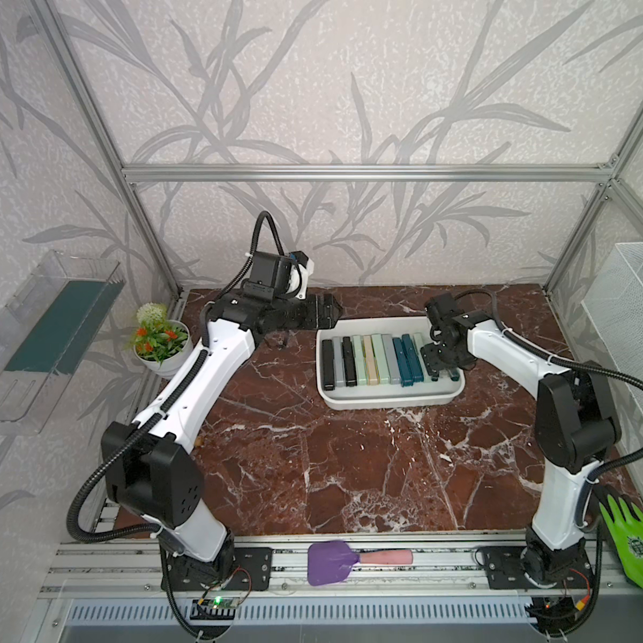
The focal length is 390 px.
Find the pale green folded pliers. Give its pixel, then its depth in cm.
(378, 341), 106.0 cm
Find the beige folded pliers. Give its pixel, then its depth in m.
(372, 376), 0.991 m
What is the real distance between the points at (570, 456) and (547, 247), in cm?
81.8
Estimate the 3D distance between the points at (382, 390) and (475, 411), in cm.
23.3
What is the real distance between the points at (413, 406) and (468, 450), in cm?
15.6
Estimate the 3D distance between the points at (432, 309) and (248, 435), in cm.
51.6
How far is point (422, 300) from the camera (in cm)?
120.5
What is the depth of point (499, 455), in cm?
89.8
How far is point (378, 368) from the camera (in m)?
1.003
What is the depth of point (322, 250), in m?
1.167
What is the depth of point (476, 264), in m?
1.216
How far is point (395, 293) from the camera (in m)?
1.221
